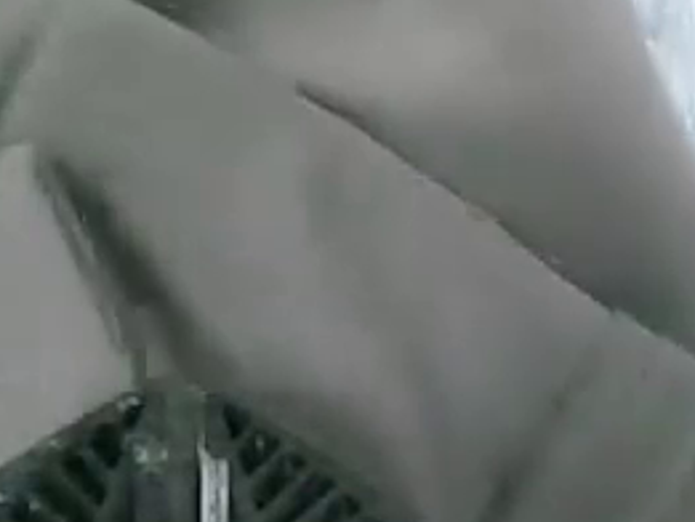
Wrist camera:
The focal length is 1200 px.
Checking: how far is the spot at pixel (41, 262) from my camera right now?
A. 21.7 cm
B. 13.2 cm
B.

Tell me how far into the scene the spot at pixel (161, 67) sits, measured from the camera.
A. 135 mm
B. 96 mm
A.

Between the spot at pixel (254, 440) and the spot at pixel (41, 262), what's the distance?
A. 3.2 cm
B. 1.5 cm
A.

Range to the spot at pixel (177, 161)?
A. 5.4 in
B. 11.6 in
A.

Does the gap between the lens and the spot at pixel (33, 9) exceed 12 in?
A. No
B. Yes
A.

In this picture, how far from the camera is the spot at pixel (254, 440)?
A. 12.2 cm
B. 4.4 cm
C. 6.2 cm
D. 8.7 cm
A.

